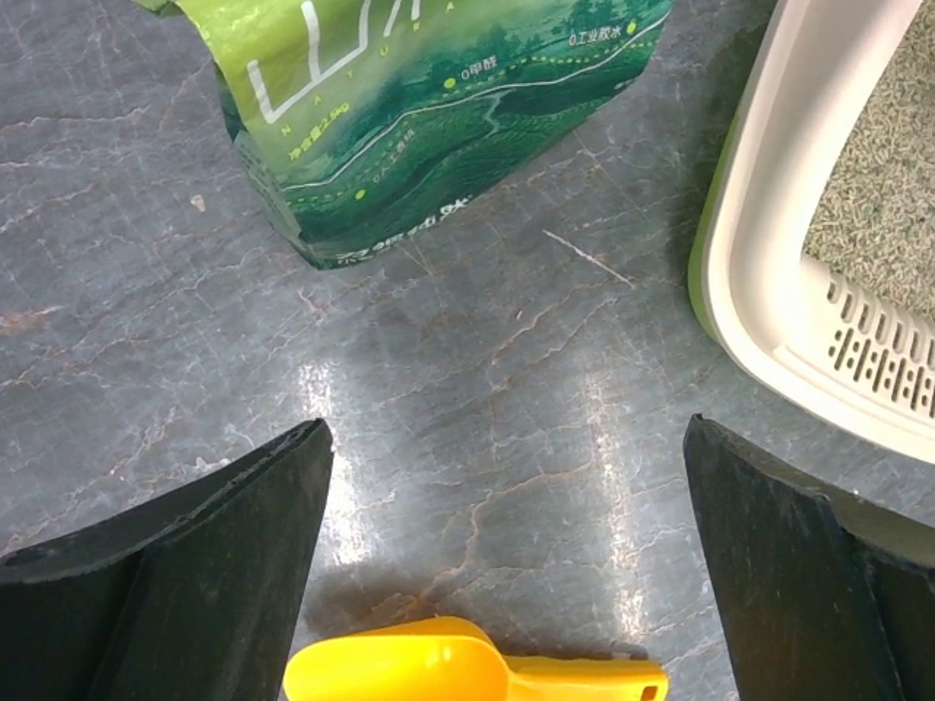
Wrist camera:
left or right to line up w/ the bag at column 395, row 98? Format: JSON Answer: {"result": "left"}
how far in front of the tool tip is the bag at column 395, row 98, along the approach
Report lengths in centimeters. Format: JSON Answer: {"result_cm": 13.8}
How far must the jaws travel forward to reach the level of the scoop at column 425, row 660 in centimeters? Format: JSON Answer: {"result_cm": 1.0}
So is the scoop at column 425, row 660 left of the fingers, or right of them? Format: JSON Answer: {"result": "left"}
